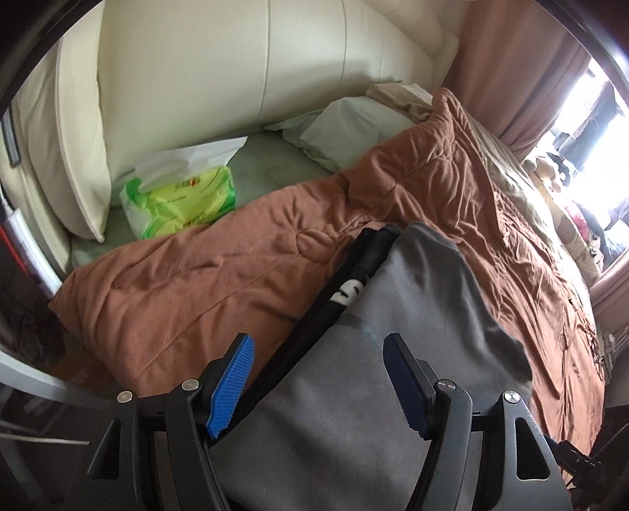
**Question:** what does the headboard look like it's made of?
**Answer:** It looks like padded leather or faux leather.

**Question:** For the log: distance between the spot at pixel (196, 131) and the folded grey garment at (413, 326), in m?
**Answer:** About 0.363 m

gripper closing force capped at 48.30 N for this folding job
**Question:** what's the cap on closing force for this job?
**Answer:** The closing force is capped at 48.30 N.

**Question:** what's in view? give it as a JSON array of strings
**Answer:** ["headboard", "pillow", "green and white plastic pack", "brown blanket", "grey fabric", "black fabric", "curtain", "gripper jaws"]

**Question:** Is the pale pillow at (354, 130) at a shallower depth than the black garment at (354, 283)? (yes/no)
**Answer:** No

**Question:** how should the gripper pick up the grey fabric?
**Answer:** pinch a fold, lift slowly

